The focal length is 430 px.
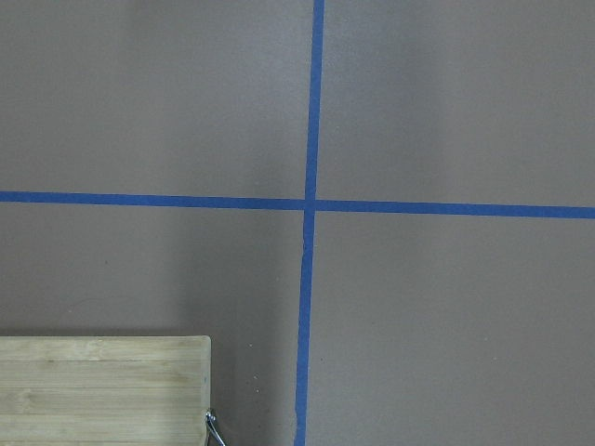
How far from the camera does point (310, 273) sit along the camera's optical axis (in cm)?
39.0

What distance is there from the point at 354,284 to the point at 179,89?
9.80 inches

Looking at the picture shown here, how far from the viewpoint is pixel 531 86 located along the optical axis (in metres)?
0.395

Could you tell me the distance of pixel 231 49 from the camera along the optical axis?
0.415 metres

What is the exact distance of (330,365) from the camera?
0.380 meters

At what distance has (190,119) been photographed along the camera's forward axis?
41.0cm

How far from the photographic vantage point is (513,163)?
1.277ft

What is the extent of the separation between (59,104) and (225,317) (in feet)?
0.867

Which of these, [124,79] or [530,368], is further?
[124,79]

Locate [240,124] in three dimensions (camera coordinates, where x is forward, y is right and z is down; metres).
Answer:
(0.407, -0.054, -0.093)

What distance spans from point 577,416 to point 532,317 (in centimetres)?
9.1

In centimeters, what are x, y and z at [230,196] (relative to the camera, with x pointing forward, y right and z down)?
(40.1, -6.3, -2.3)

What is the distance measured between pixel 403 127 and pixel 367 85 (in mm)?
53

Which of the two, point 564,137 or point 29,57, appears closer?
point 564,137

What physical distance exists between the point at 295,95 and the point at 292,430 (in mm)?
305

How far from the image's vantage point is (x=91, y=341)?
0.376m

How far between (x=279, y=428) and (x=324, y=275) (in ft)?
0.460

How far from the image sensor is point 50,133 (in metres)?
0.417

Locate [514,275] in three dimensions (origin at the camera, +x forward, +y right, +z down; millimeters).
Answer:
(379, 192, 48)

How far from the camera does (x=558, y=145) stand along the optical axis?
0.389m

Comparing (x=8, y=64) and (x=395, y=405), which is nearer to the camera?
(x=395, y=405)
